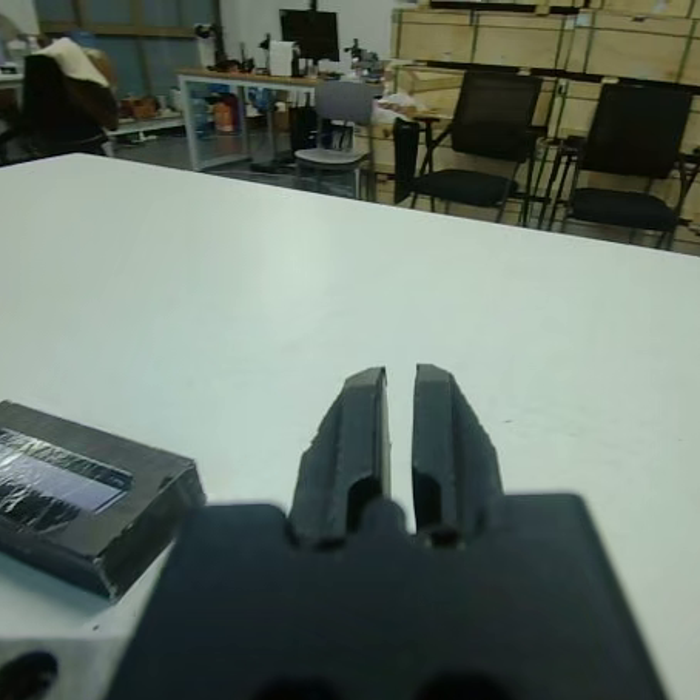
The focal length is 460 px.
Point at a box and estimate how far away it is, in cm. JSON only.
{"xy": [45, 517], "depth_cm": 17.5}
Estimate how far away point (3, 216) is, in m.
0.517
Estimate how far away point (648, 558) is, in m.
0.205
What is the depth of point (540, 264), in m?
0.495
